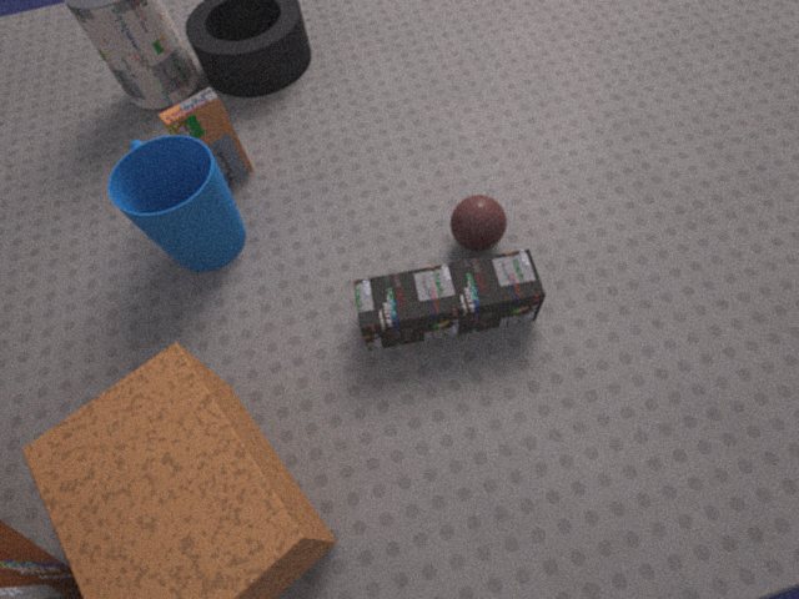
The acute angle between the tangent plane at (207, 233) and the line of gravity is 4°.
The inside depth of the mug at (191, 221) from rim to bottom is 0.078 m.
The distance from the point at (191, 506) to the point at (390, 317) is 0.153 m.
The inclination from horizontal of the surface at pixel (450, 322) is 90°.
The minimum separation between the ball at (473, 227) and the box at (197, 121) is 0.192 m.
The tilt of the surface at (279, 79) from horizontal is 90°.
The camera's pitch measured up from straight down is 29°.
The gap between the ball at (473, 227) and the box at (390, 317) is 0.020 m.
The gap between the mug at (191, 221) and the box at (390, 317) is 0.112 m.
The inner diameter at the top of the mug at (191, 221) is 0.071 m.
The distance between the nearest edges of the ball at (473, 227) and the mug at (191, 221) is 0.167 m.
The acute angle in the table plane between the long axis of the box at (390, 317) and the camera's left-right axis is 10°.
